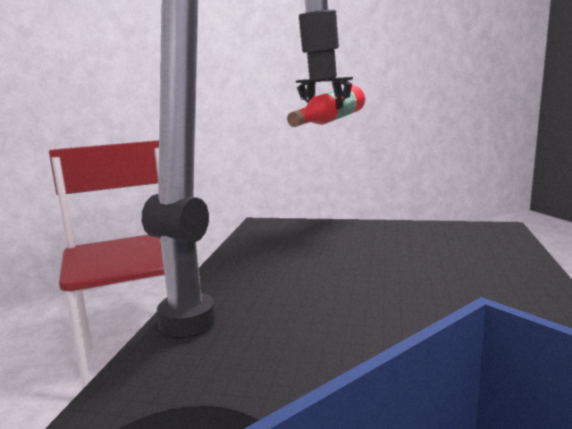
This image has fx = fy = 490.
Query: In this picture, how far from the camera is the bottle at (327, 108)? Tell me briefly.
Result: 97.7 centimetres from the camera.
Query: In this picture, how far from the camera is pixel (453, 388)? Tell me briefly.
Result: 33.9 centimetres from the camera.
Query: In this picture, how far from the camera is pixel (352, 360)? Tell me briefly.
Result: 58.4 centimetres from the camera.
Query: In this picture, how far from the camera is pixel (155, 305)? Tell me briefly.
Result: 245.0 centimetres from the camera.
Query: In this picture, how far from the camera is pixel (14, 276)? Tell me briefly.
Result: 250.9 centimetres from the camera.
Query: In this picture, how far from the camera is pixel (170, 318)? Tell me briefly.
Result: 64.2 centimetres from the camera.
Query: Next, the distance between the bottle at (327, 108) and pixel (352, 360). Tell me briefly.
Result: It's about 55.1 centimetres.
